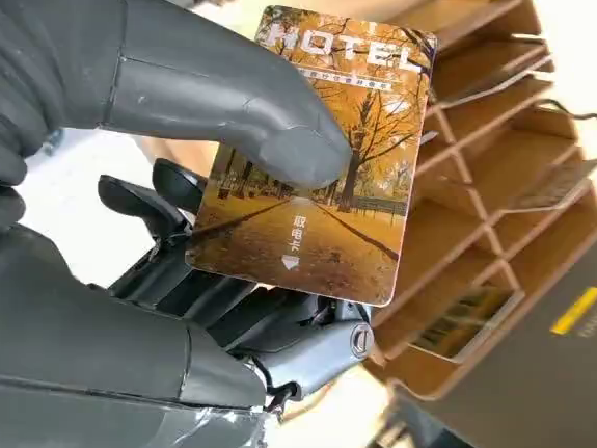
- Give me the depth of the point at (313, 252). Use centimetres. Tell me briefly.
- Maybe 12.0 cm.
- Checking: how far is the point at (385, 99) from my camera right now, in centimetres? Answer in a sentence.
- I'd say 12.3 cm.
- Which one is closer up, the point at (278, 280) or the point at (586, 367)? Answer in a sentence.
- That would be the point at (278, 280).
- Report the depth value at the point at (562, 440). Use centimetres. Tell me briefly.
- About 32.9 cm from the camera.
